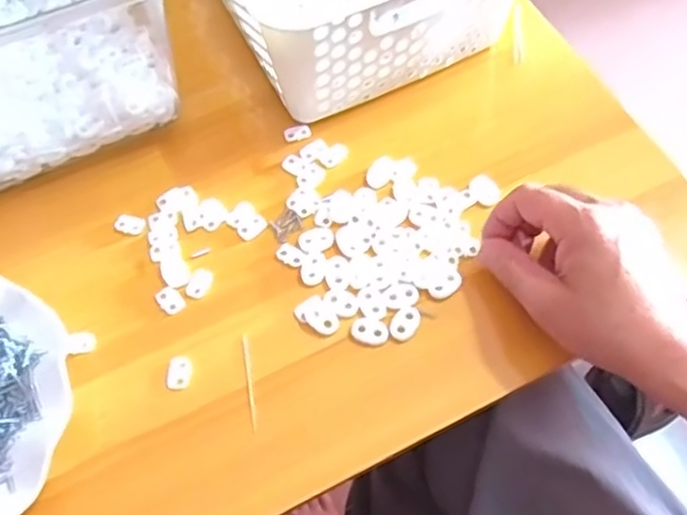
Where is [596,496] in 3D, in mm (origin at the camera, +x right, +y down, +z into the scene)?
(159, 150, 412)

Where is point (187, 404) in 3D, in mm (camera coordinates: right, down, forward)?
(-93, 87, 391)

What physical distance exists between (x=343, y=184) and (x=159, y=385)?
17.9 centimetres

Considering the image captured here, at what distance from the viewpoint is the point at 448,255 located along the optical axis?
0.429 meters

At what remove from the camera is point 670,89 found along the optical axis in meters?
1.625

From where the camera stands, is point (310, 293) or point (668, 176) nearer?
point (310, 293)

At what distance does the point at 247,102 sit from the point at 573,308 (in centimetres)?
27.9

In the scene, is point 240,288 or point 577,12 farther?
point 577,12

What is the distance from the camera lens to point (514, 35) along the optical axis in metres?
0.513

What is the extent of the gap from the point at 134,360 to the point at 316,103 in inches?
8.15

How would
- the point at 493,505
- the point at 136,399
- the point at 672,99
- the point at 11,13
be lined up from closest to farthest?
the point at 136,399 → the point at 493,505 → the point at 11,13 → the point at 672,99

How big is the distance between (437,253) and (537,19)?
8.64 inches

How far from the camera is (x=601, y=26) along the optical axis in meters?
1.680

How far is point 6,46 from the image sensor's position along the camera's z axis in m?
0.498

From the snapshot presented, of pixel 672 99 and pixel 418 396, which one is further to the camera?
pixel 672 99

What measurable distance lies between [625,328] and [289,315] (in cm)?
19.5

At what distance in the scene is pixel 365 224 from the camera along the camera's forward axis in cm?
43.8

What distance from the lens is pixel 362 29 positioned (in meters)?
0.404

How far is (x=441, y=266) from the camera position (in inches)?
16.66

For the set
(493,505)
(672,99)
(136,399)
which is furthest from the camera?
(672,99)

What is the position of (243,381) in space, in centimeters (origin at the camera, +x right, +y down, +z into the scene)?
(-6.0, 7.5, 39.7)

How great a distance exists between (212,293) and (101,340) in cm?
7.4

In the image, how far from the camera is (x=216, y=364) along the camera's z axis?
40.2 centimetres
